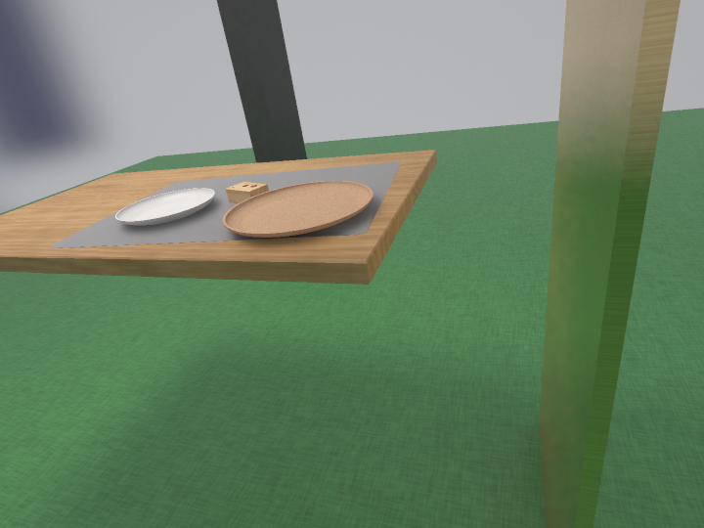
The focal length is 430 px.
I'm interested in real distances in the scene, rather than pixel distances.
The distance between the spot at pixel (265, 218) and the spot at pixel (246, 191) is 10.1 cm.
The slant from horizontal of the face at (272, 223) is 0°.
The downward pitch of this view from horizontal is 26°.
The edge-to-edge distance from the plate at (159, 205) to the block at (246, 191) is 2.1 cm.
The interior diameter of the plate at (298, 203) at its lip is 21.5 cm.
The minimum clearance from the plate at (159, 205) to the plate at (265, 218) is 6.9 cm.
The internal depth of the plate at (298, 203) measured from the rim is 1.3 cm.
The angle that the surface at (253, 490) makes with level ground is 0°.
